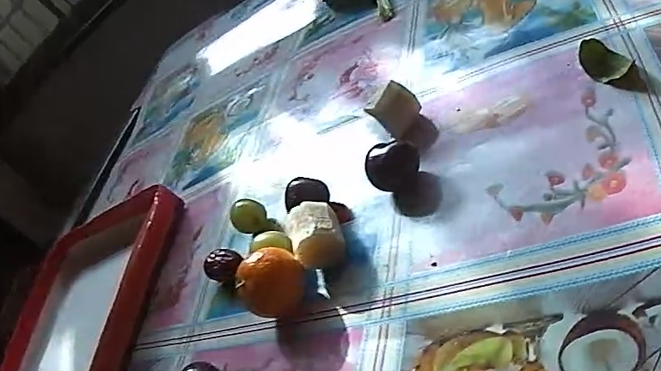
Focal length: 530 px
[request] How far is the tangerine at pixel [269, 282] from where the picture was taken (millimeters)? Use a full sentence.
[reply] The camera sees the tangerine at pixel [269, 282] at a depth of 266 millimeters.
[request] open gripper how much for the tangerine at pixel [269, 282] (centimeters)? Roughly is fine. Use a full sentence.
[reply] The tangerine at pixel [269, 282] has a width of 4 centimeters.
